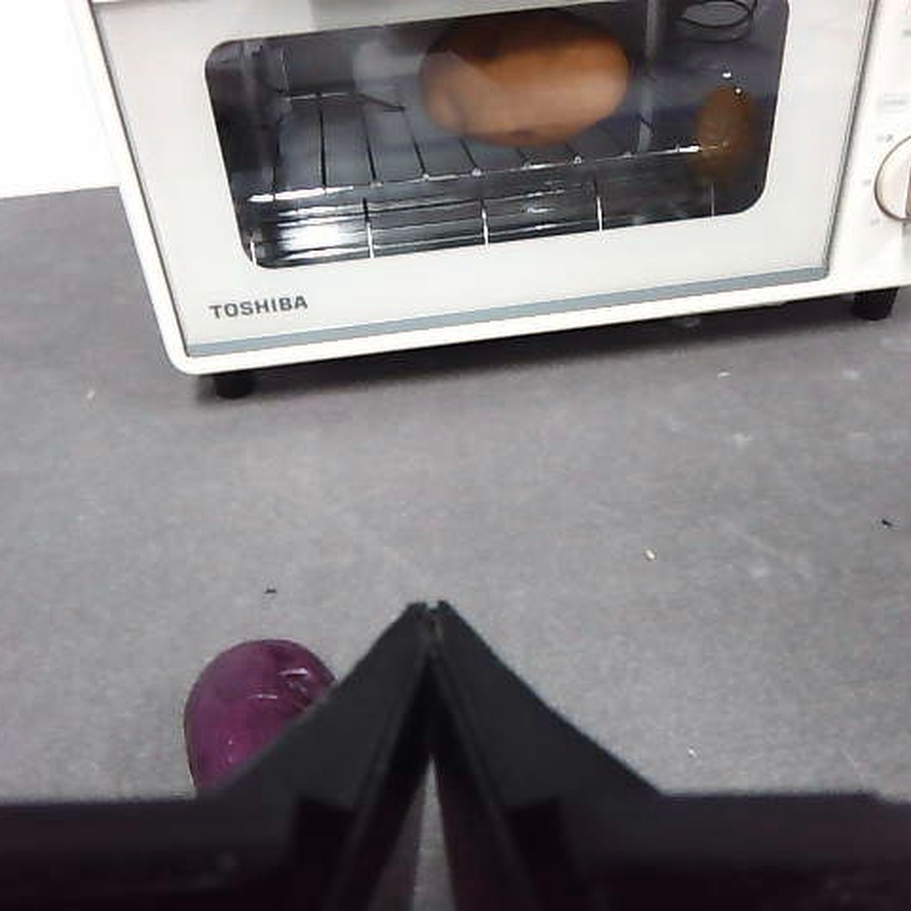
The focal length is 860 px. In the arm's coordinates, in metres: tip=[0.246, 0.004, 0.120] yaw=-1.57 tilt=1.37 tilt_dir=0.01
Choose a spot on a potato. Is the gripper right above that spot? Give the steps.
Potato: at (526, 78)
Spot straight below the gripper: below the image
Gap right in the image ≈ 0.041 m
Gap up in the image ≈ 0.271 m
Image right, in the arm's axes = (cos(yaw), sin(yaw)) = (cos(-1.57), sin(-1.57)) = (0.001, -1.000)
Image up, in the arm's axes = (-sin(yaw), cos(yaw)) = (1.000, 0.001)
Move = gap right × image right + gap up × image up = 0.041 × (0.001, -1.000) + 0.271 × (1.000, 0.001) = (0.271, -0.041) m
Target = tip + move = (0.246, 0.004) + (0.271, -0.041) = (0.517, -0.037) m
Distance to move = √(0.271² + (-0.041)²) = 0.274 m
Lined up (within 0.02 m)? 0.274 ≥ 0.02, so no
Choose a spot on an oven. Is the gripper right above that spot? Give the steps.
Oven: at (528, 285)
Spot straight below the gripper: below the image
Gap right in the image ≈ 0.041 m
Gap up in the image ≈ 0.275 m
Image right, in the arm's axes = (cos(yaw), sin(yaw)) = (cos(-1.57), sin(-1.57)) = (0.001, -1.000)
Image up, in the arm's axes = (-sin(yaw), cos(yaw)) = (1.000, 0.001)
Move = gap right × image right + gap up × image up = 0.041 × (0.001, -1.000) + 0.275 × (1.000, 0.001) = (0.275, -0.041) m
Target = tip + move = (0.246, 0.004) + (0.275, -0.041) = (0.521, -0.037) m
Distance to move = √(0.275² + (-0.041)²) = 0.278 m
Lined up (within 0.02 m)? 0.278 ≥ 0.02, so no
